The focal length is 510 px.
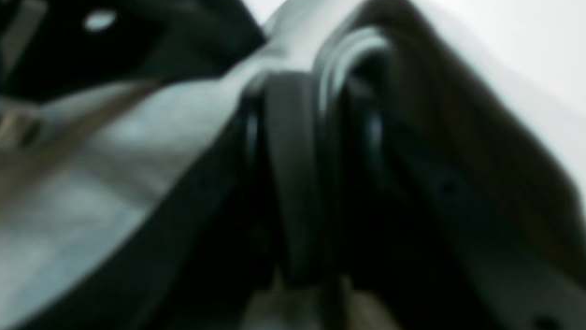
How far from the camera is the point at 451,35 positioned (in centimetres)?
21.2

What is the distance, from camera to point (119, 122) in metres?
0.172

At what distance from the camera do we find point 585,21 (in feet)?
0.742

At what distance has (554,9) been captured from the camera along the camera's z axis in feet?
0.735
